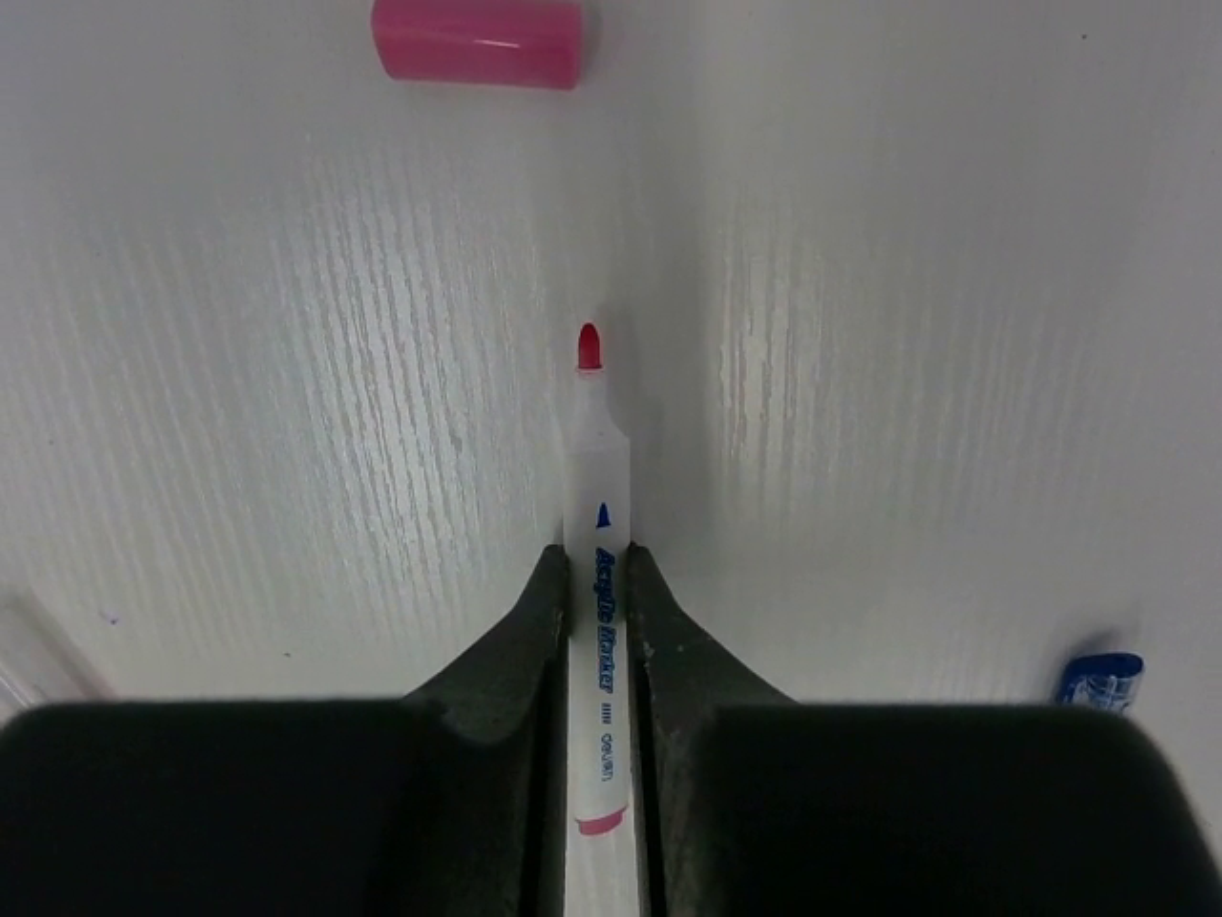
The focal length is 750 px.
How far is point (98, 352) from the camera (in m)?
0.138
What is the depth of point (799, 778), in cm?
3.3
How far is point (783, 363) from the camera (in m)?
0.138
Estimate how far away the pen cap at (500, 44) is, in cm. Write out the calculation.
True size ≈ 3.1 cm
Edge pixels: (377, 44), (581, 44)
Size in pixels = 581 - 377 = 204 px
Depth = focal length × true size / size in pixels = 750 × 3.1 / 204 = 11.4 cm
